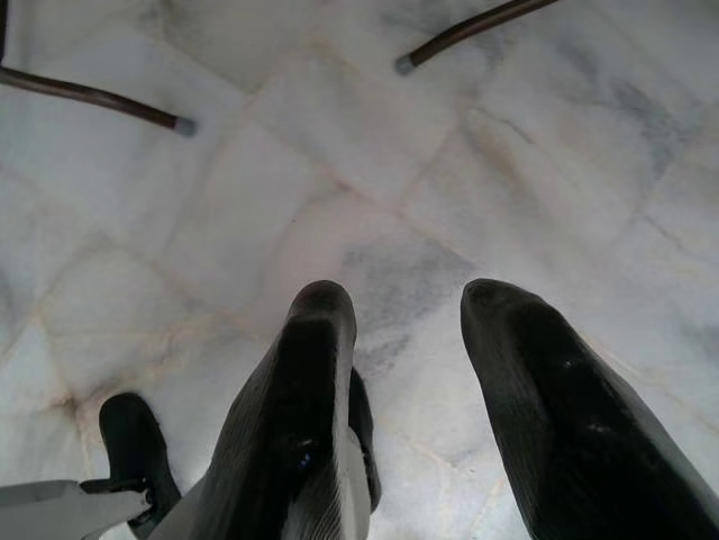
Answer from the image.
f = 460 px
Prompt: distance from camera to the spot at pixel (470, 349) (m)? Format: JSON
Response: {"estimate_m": 0.101}

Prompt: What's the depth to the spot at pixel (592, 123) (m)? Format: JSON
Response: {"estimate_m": 0.663}

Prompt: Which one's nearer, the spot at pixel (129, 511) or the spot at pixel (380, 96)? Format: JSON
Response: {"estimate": "spot at pixel (129, 511)"}

